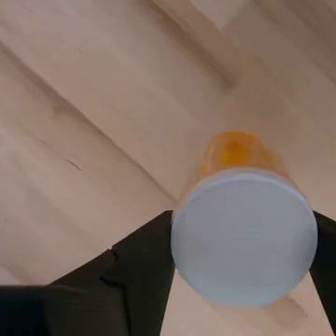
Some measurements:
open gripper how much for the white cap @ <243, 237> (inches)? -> roughly 1.7in
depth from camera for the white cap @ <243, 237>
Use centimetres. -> roughly 8.9cm
